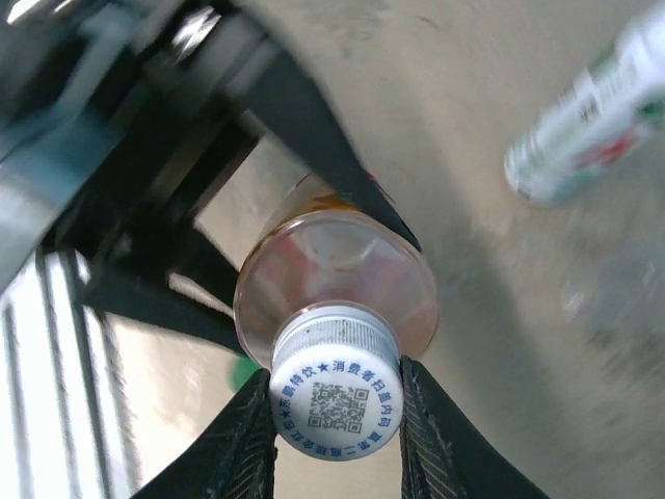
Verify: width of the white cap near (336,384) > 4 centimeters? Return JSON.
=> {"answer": false}
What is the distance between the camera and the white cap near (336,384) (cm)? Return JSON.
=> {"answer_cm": 8.6}
